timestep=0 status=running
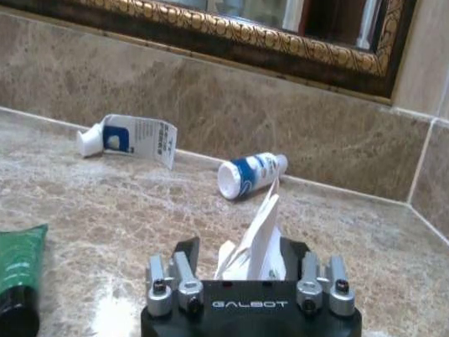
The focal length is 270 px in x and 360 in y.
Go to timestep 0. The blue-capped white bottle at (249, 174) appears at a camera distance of 38 cm.
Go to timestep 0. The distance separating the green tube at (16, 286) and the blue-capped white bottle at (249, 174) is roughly 27 cm.
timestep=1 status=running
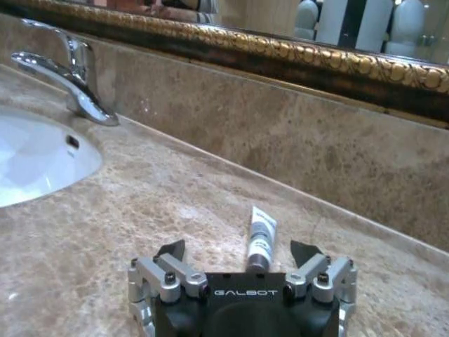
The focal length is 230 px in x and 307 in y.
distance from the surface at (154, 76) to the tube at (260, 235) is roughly 39 cm
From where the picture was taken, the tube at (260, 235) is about 23 cm away.
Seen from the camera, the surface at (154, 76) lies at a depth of 50 cm.
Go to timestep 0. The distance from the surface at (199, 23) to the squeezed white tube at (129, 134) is 17 cm.
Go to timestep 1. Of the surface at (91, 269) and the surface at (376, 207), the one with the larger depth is the surface at (376, 207).
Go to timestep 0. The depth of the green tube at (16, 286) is 17 cm.
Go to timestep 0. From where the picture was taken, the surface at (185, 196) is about 36 cm away.
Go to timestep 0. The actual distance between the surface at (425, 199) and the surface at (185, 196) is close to 40 cm.
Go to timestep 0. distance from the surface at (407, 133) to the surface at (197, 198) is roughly 37 cm
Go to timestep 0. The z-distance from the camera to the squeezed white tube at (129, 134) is 41 cm.
